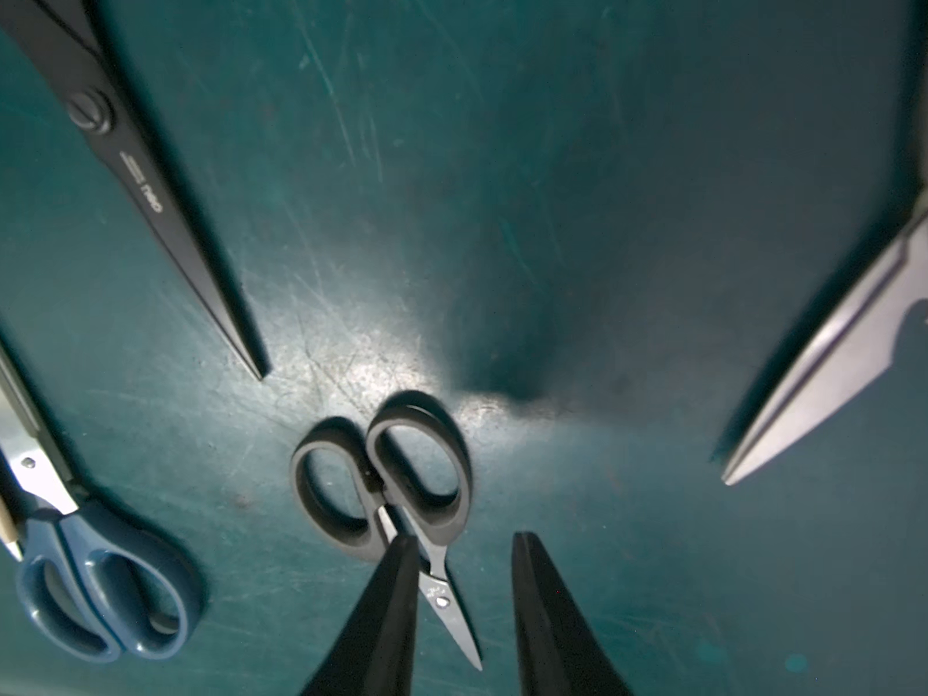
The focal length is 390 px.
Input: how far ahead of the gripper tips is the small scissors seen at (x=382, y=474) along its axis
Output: 0.04 meters ahead.
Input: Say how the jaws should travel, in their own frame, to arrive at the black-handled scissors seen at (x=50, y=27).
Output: Go 0.10 meters left, 0.11 meters up and 0.05 meters forward.
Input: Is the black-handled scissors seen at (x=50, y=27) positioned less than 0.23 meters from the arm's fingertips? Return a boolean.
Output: true
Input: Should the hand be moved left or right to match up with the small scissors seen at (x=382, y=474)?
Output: Left, I think.
